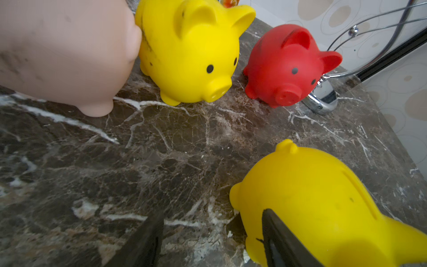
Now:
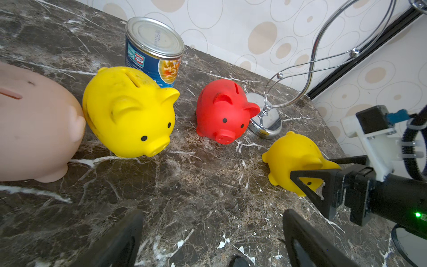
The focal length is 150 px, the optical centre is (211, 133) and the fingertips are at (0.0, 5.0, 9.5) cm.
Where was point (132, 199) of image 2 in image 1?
[182, 152]
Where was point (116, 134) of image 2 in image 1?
[179, 56]
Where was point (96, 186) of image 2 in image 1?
[144, 131]
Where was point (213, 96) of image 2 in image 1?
[283, 38]
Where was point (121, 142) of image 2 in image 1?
[183, 69]
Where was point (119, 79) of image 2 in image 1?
out of view
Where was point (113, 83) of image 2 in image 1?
out of view
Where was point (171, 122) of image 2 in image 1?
[237, 59]
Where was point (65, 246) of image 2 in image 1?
[113, 190]
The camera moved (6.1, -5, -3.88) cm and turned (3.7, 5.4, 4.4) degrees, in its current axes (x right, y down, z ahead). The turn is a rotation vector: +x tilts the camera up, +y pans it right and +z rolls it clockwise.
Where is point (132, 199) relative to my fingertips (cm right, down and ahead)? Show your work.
Match in image 1: (182, 152)
Lens distortion: small
With the camera's turn undone = (182, 152) rotated by (-3.7, -5.4, -4.4) degrees = (169, 165)
Disparity in x = 169 - 132 = 37 px
Pixels from centre = 169 - 211 = -42 px
Depth = (focal length · move right - pixels from centre · move ahead) / disparity = (150 · 6.1 - (-42) · (-3.88)) / 37 = (915 - 162.96) / 37 = 752.04 / 37 = 20.3 cm
Right of the camera ≈ -10.8 cm
Down from the camera ≈ 8.4 cm
Offset = (right, down, depth) - fingertips = (-10.8, 8.4, 20.3) - (0.0, 5.0, 9.5) = (-10.8, 3.4, 10.8) cm
Between the fingers? no
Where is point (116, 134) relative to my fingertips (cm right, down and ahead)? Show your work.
Match in image 1: (179, 56)
Lens distortion: small
With the camera's turn undone = (179, 56) rotated by (-3.7, -5.4, -4.4) degrees = (160, 69)
Disparity in y = 69 - 134 = -65 px
Pixels from centre = 69 - 133 = -64 px
Depth = (focal length · move down - pixels from centre · move ahead) / disparity = (150 · (-5) - (-64) · (-3.88)) / (-65) = (-750 - 248.32) / (-65) = -998.32 / (-65) = 15.4 cm
Right of the camera = (x - centre x) · depth / focal length = (116 - 211) · 15.4 / 150 = -9.8 cm
Down from the camera = (y - centre y) · depth / focal length = (134 - 133) · 15.4 / 150 = 0.1 cm
Offset = (right, down, depth) - fingertips = (-9.8, 0.1, 15.4) - (0.0, 5.0, 9.5) = (-9.8, -4.9, 5.9) cm
Between the fingers? no
